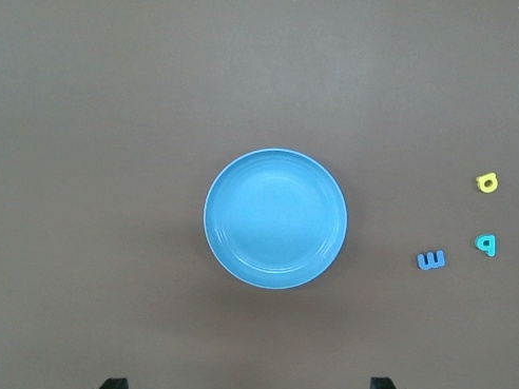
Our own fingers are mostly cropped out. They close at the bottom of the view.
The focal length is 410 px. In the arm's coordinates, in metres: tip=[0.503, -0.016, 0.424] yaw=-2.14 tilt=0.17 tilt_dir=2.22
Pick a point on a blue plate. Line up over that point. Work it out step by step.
Blue plate: at (274, 217)
Where the gripper would land: (286, 202)
Offset right in the picture ≈ -0.017 m
Offset up in the picture ≈ -0.023 m
Picture right, in the arm's axes = (cos(yaw), sin(yaw)) = (cos(-2.14), sin(-2.14)) = (-0.539, -0.842)
Picture up, in the arm's axes = (-sin(yaw), cos(yaw)) = (0.842, -0.539)
Move = offset right × picture right + offset up × picture up = -0.017 × (-0.539, -0.842) + (-0.023) × (0.842, -0.539) = (-0.010, 0.027) m
New position = tip + move = (0.503, -0.016) + (-0.010, 0.027) = (0.493, 0.011) m
Length of the move = √((-0.010)² + 0.027²) = 0.029 m
Lined up already (within 0.02 m)? 0.029 ≥ 0.02, so no
